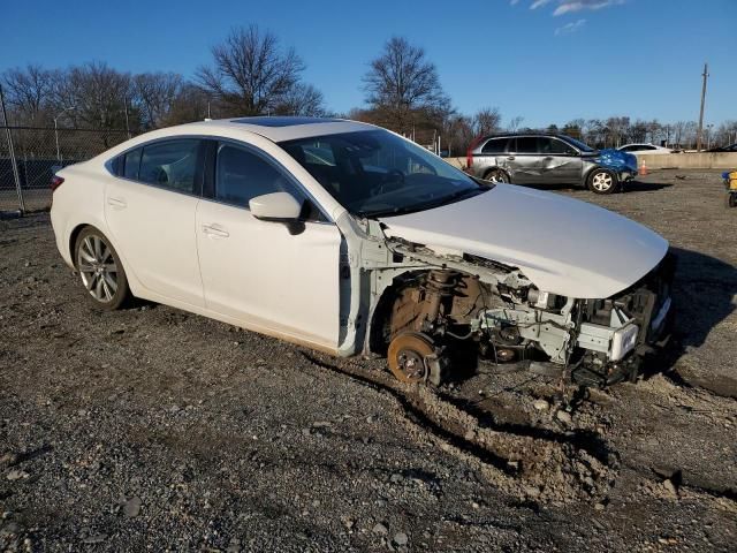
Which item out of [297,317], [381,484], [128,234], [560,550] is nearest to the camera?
[560,550]

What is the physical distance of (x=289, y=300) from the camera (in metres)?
3.70

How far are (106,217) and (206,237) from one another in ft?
4.03

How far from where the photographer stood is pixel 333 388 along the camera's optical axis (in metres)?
3.63

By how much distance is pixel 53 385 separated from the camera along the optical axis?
12.4ft

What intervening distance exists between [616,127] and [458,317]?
172ft

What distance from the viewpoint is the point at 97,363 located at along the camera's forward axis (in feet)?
13.5

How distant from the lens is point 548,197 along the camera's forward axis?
430 centimetres

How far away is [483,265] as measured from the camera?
10.3ft

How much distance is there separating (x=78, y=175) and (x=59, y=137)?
15.3m

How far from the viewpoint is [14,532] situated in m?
2.39

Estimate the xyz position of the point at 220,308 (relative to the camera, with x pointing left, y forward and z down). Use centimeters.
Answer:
(106, 411, 23)

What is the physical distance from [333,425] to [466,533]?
107 centimetres

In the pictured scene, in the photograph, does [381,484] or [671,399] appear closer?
[381,484]

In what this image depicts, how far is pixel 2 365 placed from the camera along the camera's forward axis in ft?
13.5

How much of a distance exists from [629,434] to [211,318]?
307 cm

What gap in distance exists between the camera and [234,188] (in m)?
3.97

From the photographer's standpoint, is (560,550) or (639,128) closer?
(560,550)

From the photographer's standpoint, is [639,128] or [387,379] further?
[639,128]

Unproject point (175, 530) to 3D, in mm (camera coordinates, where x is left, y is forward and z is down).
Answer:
(803, 2396, 1057)

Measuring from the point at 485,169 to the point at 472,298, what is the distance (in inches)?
512

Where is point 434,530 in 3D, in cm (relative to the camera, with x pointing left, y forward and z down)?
(-27, 236, 104)

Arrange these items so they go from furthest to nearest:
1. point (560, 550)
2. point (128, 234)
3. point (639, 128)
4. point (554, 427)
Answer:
point (639, 128) > point (128, 234) > point (554, 427) > point (560, 550)
